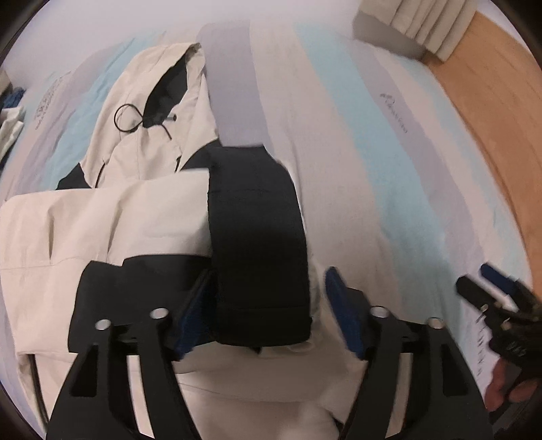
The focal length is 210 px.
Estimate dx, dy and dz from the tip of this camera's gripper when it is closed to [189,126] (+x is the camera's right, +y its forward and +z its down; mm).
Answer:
(-96, 100, -156)

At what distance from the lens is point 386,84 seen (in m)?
0.411

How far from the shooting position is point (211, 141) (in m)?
0.223

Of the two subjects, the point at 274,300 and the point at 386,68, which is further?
the point at 386,68

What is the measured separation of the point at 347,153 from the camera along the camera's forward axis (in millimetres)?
285

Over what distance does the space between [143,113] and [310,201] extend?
0.842 ft

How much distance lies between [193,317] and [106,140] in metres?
0.277

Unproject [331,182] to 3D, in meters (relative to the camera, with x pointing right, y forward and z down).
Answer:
(0.083, 0.258, -0.052)

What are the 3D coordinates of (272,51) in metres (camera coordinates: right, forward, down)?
(0.014, 0.368, -0.402)

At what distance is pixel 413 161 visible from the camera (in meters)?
0.313

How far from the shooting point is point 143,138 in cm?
21.2

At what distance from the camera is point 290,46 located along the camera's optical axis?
388 mm

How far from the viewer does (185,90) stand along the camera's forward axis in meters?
0.258

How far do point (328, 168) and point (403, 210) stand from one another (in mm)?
124

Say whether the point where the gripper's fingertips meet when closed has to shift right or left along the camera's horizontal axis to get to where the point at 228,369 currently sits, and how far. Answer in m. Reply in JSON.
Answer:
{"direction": "left", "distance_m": 0.032}

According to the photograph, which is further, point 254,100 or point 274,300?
point 254,100

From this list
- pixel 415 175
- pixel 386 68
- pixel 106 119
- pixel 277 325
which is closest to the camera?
pixel 277 325

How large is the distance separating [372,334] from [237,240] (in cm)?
7.6

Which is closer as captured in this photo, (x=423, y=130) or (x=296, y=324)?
(x=296, y=324)

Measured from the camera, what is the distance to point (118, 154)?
0.202 metres

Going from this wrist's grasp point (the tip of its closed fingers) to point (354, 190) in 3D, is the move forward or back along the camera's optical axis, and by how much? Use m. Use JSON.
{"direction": "forward", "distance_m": 0.125}

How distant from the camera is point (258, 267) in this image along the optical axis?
0.345 ft

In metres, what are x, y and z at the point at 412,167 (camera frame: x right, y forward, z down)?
(0.265, 0.305, -0.102)

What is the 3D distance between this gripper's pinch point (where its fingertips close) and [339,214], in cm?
14.5

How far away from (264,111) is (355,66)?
36.6 cm

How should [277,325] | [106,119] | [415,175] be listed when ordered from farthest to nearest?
[415,175] > [106,119] > [277,325]

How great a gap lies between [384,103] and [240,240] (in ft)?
1.598
